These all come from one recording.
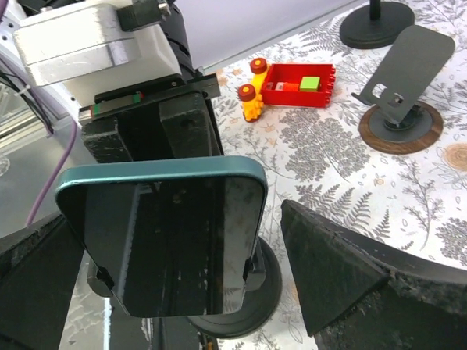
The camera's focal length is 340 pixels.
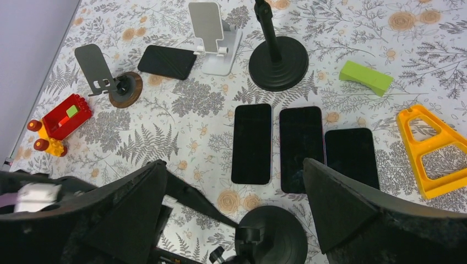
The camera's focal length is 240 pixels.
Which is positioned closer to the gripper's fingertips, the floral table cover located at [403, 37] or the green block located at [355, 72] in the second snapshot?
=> green block
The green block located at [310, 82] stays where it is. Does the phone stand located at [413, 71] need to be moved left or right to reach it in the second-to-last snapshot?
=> left
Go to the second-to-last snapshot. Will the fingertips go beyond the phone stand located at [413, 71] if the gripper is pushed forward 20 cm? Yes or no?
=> No.
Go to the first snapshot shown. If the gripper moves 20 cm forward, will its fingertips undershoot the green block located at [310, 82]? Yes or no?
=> Yes.
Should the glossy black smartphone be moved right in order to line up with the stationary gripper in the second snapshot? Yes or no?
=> No.
